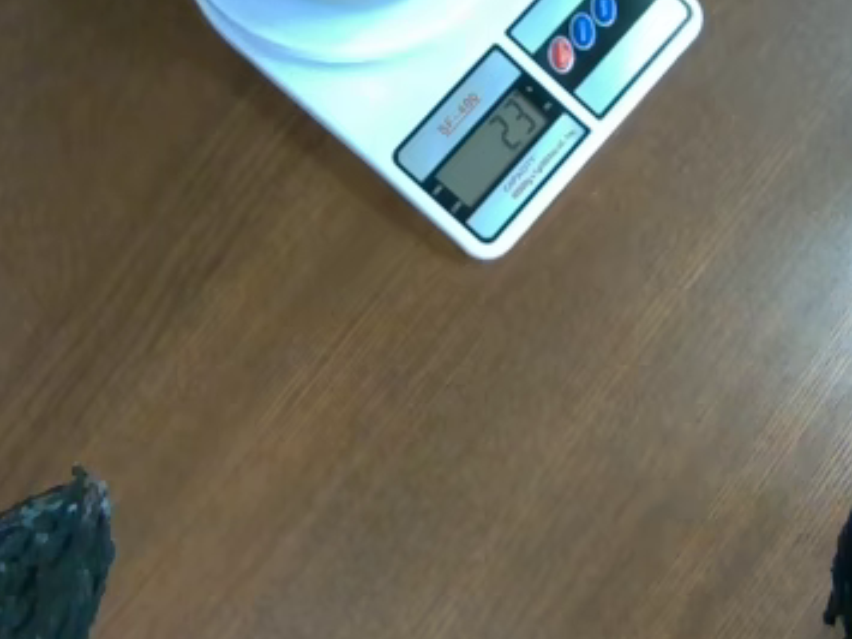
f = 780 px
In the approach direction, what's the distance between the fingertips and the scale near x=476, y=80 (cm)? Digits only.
26.0
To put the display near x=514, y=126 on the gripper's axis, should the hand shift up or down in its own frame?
down
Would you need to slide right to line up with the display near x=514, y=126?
yes
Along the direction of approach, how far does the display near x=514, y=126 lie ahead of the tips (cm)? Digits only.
25.3
